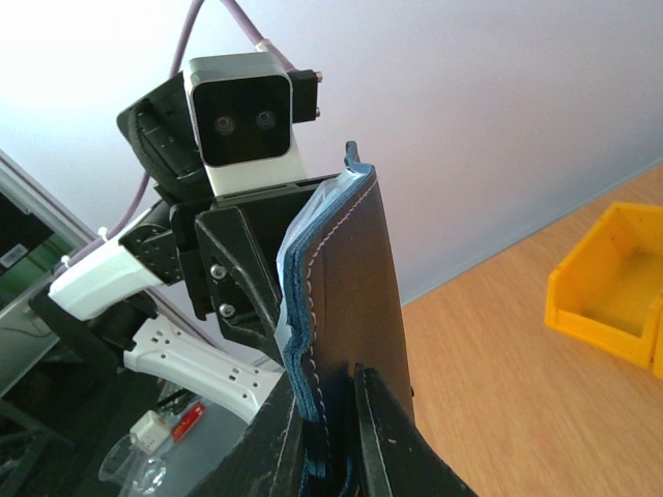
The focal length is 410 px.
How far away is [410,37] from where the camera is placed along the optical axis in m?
0.594

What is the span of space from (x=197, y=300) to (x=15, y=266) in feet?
2.610

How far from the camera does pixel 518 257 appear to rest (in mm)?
663

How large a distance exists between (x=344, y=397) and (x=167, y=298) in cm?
78.7

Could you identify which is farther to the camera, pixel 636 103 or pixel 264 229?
pixel 636 103

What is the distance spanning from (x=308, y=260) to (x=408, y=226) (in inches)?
27.40

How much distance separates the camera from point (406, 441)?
2.37 inches

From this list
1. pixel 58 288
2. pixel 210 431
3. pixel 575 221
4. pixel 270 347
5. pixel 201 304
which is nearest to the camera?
pixel 270 347

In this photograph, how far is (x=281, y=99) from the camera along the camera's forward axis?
179 mm

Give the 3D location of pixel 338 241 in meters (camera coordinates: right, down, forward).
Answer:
(0.002, -0.001, 0.085)

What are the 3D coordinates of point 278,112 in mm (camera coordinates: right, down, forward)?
(-23, -60, 184)

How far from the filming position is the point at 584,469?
0.396 metres

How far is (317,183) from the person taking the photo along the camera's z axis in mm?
216

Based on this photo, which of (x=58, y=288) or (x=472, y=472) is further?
(x=472, y=472)

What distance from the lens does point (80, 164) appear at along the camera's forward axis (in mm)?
675

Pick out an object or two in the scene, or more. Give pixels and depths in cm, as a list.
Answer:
- stitched navy cover (352, 280): 9.4 cm

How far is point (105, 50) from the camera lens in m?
0.590

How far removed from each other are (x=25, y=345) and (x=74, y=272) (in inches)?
23.58
